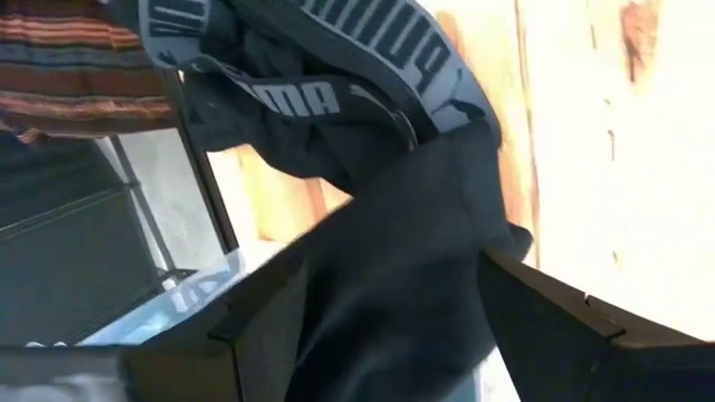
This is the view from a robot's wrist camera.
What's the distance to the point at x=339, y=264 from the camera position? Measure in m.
0.129 metres.
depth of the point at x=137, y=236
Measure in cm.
186.0 centimetres.
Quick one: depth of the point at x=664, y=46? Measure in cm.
14.1 centimetres.
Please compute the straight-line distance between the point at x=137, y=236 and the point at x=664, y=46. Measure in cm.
216.4 centimetres.
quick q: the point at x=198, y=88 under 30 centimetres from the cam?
Yes.
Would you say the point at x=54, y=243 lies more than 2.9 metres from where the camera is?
No.
